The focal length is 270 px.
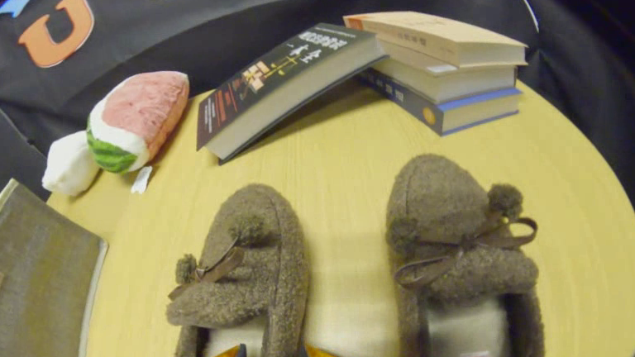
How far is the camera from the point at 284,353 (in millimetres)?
110

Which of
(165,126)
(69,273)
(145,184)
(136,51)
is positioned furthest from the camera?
(136,51)

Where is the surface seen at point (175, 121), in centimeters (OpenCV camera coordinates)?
(-24.8, -13.1, 42.7)

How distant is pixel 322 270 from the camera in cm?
18.5

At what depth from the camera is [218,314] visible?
12.3 cm

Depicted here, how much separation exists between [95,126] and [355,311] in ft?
1.435

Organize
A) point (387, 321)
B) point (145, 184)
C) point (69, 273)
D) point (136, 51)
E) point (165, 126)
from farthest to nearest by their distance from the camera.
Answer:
point (136, 51)
point (165, 126)
point (145, 184)
point (69, 273)
point (387, 321)

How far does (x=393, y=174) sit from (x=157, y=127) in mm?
346

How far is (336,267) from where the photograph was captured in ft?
0.605

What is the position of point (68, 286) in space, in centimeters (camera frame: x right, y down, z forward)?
(-27.8, 12.0, 17.2)

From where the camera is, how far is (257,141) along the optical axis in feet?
1.123

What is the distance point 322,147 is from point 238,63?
0.456 meters

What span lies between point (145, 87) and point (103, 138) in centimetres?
14.8

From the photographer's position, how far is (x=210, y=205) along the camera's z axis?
0.880 ft

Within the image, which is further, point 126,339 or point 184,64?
point 184,64

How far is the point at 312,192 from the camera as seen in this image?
249mm

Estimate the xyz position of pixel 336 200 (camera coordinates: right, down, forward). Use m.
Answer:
(0.017, 0.022, 0.236)

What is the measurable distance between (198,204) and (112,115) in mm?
242

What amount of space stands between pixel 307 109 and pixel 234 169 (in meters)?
0.153

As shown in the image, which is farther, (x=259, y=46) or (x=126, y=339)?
(x=259, y=46)

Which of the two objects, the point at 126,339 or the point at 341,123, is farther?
the point at 341,123

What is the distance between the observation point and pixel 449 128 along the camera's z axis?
277 millimetres

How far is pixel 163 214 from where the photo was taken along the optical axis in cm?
27.7
